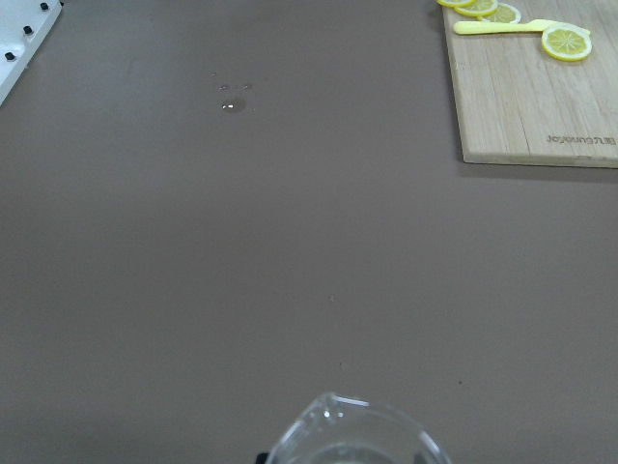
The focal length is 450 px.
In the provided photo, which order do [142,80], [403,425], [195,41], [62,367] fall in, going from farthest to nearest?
[195,41] > [142,80] > [62,367] > [403,425]

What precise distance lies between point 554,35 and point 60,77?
638mm

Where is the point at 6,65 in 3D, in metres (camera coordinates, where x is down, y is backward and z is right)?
(-0.216, -0.581, -0.398)

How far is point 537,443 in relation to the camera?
32.8 cm

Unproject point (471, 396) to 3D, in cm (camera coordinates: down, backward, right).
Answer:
(13.0, -34.8, 12.6)

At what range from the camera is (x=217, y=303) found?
40.0cm

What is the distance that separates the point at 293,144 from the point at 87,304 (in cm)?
26.6

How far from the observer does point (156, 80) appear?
0.58 m

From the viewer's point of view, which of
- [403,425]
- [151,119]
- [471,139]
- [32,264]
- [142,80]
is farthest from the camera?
[142,80]

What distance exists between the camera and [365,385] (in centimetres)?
35.6

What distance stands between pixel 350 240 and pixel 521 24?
0.39m

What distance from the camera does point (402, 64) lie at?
0.58 m

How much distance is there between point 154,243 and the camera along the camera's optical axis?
17.27 inches

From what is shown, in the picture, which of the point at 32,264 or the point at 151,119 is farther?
the point at 151,119

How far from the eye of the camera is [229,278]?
16.29 inches

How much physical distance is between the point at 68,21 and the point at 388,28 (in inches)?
18.63

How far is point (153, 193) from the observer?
474 millimetres

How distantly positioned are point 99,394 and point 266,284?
16.2cm

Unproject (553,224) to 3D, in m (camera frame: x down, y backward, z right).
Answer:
(-0.006, -0.433, 0.236)

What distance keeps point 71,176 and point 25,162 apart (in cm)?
6.5

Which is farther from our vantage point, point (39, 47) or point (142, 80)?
point (39, 47)

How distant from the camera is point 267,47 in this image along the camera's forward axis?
0.61m

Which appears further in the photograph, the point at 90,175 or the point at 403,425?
the point at 90,175
